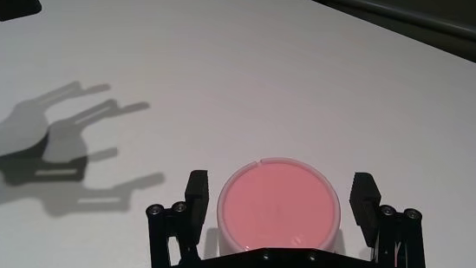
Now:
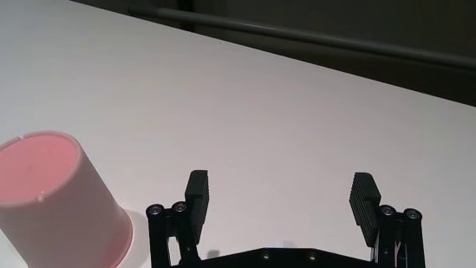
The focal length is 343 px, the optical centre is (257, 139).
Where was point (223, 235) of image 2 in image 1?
out of view
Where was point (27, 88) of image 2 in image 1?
[199, 66]
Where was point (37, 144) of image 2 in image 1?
[278, 169]
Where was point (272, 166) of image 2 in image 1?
out of view
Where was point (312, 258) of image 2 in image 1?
on the gripper
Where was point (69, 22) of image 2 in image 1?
out of view
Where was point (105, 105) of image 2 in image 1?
[282, 98]
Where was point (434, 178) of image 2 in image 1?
out of view
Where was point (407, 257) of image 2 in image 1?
on the gripper
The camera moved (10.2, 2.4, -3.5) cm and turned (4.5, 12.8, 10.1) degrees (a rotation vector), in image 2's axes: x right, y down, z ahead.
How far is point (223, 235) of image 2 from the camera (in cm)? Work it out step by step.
Same point in image 1: out of view, so can't triangulate
Depth ≈ 24.6 cm
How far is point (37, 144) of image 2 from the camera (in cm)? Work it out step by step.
Same point in image 1: (278, 169)
Lens distortion: small
Corrected for the turn = (278, 169) rotated by (-4.5, -12.8, -10.1) degrees = (209, 199)
Parallax in x = 209 − 37 = 172 px
Pixels from centre = 209 − 257 = -48 px
Depth = (focal length × move right − pixels from centre × move ahead) / parallax = (343 × 10.2 − (-48) × (-3.5)) / 172 = (3498.6 − 168) / 172 = 3330.6 / 172 = 19.4 cm
